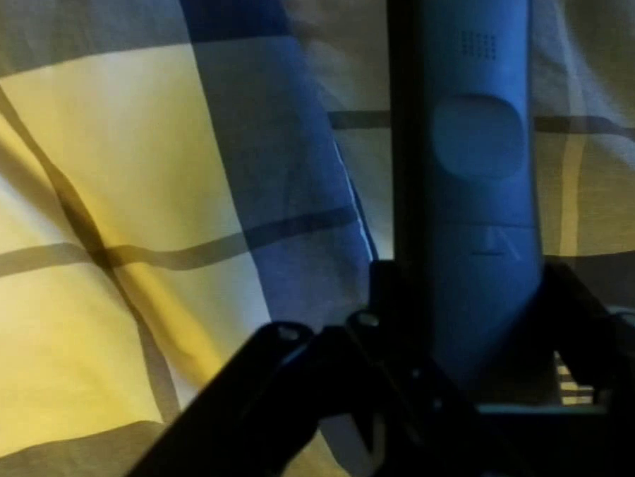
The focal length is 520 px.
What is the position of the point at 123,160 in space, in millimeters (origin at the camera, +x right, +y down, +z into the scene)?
(-74, -30, 209)

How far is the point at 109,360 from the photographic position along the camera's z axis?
0.222 metres

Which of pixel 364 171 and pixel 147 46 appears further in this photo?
pixel 364 171

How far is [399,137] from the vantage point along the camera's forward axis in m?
0.155

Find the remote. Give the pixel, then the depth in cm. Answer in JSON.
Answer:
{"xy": [480, 181], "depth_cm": 14.4}

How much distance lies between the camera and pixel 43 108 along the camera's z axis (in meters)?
0.205

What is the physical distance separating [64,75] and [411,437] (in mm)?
182

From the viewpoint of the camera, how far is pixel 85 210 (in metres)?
0.226

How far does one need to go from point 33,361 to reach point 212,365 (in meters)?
0.069

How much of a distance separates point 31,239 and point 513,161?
17.8 cm

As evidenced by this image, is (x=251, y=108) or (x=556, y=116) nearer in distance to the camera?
(x=251, y=108)

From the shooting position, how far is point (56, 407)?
8.95 inches

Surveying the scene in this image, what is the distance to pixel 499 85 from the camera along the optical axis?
0.145 meters

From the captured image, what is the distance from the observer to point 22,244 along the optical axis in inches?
8.24

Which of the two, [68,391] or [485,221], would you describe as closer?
[485,221]

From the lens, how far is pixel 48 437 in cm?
22.9

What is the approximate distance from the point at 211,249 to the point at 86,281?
0.161 ft

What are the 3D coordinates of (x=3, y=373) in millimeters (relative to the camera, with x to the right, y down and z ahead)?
(-124, 54, 221)
